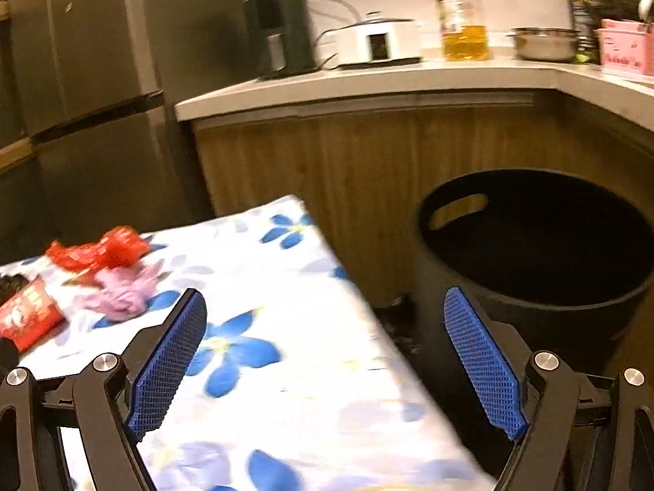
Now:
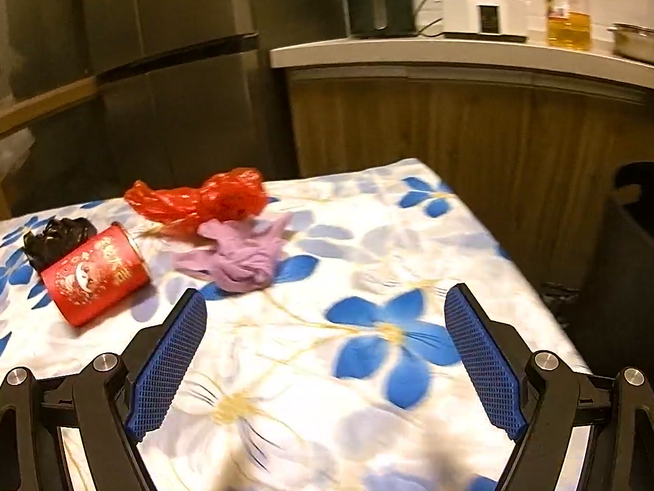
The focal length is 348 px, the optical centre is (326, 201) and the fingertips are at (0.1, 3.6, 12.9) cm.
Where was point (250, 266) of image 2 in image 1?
[124, 301]
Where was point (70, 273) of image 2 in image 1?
[8, 314]
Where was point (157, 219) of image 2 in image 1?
[72, 271]
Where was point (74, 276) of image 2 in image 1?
[11, 316]
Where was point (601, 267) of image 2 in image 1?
[415, 284]
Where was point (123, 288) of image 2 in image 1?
[46, 324]
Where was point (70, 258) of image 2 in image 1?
[8, 303]
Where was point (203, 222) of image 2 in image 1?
[99, 270]
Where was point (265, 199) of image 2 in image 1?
[144, 248]
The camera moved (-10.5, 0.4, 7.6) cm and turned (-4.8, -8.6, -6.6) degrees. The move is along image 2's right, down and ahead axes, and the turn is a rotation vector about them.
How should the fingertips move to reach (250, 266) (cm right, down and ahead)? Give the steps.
In image 1: (124, 301)
Lens distortion: too large to triangulate
Estimated depth ≈ 24.6 cm
Right of the camera ≈ -5.5 cm
Down from the camera ≈ 4.8 cm
Offset = (right, down, depth) − fingertips = (-5.5, 4.8, 24.6) − (0.1, 3.6, 12.9) = (-5.6, 1.2, 11.7) cm
Would the fingertips close on that exact spot? no
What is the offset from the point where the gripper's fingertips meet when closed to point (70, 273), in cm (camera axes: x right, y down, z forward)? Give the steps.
In image 1: (8, 314)
Lens distortion: too large to triangulate
Estimated depth ≈ 20.8 cm
Right of the camera ≈ -19.5 cm
Down from the camera ≈ 5.5 cm
Offset = (right, down, depth) − fingertips = (-19.5, 5.5, 20.8) − (0.1, 3.6, 12.9) = (-19.6, 1.9, 7.9) cm
Would the fingertips close on that exact spot? no
